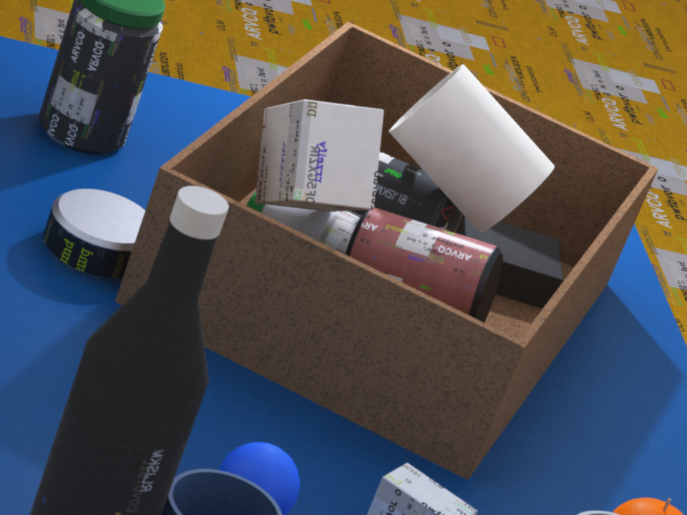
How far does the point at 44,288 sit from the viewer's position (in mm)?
1877

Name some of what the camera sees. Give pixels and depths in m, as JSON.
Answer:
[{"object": "bottle", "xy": [139, 382], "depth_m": 1.443}, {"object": "box", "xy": [319, 156], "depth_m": 1.867}]

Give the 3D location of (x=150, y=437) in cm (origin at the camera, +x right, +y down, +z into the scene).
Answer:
(-11.3, 10.5, 146.0)

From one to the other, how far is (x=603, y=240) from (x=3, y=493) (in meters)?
0.57

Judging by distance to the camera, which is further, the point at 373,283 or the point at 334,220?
the point at 334,220

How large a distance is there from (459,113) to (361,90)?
242 mm

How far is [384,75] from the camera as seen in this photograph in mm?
2185

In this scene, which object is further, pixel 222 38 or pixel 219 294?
pixel 222 38

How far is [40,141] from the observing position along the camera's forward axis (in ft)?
6.80

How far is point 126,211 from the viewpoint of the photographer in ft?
6.38

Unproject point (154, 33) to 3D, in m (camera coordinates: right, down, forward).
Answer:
(-0.155, -0.183, 2.042)

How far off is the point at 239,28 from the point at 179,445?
111.11 inches

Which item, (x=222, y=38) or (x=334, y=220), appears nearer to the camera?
(x=334, y=220)

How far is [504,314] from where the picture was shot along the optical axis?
6.798 ft

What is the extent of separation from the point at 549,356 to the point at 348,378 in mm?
222

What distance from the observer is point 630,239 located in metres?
2.28

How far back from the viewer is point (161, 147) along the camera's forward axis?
2.13 meters

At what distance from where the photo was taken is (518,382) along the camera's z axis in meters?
1.86
